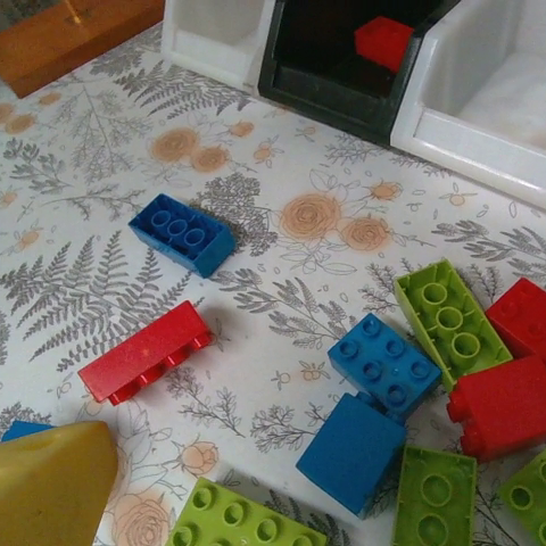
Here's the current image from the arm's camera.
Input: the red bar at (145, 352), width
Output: Approximately 2.7 cm.
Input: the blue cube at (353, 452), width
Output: Approximately 3.3 cm.
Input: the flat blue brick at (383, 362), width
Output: Approximately 3.4 cm.
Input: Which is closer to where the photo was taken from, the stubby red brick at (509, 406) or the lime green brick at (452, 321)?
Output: The stubby red brick sits closer.
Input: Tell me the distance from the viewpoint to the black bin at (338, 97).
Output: Close to 30.7 cm.
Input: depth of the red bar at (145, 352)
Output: I'd say 22.5 cm.
